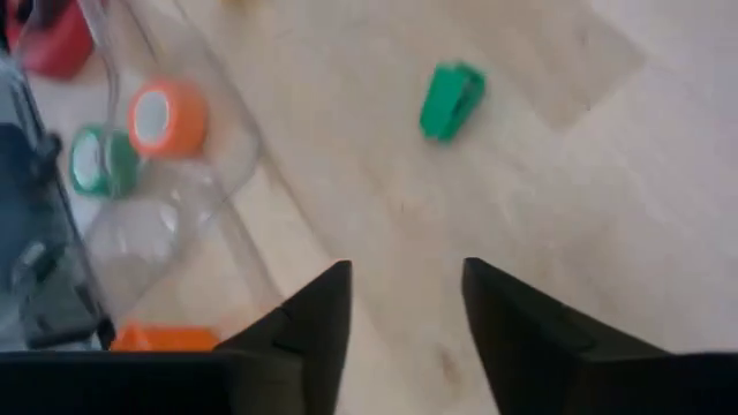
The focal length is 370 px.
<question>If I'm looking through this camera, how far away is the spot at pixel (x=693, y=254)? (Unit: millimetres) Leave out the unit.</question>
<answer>152</answer>
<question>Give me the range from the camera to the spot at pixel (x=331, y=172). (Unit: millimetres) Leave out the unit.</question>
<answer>237</answer>
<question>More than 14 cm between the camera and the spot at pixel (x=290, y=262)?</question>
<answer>Yes</answer>
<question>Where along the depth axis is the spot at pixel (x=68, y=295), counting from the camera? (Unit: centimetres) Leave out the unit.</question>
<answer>32.8</answer>
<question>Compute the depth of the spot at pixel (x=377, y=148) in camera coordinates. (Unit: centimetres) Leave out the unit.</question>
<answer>22.2</answer>
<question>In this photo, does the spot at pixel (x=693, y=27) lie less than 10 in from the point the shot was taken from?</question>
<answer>Yes</answer>
